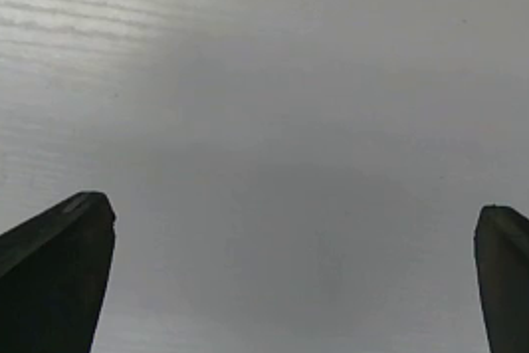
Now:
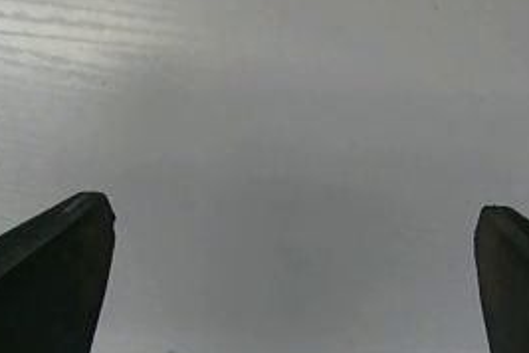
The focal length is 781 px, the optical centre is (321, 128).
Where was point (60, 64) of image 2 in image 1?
[71, 75]
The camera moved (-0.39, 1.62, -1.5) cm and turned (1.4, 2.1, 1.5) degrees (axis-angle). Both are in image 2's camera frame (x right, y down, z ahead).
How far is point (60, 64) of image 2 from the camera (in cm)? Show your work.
Match in image 1: (71, 75)
Lens distortion: small
With the camera's turn undone = (71, 75) rotated by (-1.4, -2.1, -1.5) degrees = (38, 101)
Disparity in y = 101 - 64 = 37 px
Pixels from centre = 101 - 128 = -27 px
Depth = (focal length × move down - pixels from centre × move ahead) / disparity = (781 × 1.62 - (-27) × (-1.5)) / 37 = (1265.22 - 40.5) / 37 = 1224.72 / 37 = 33.1 cm
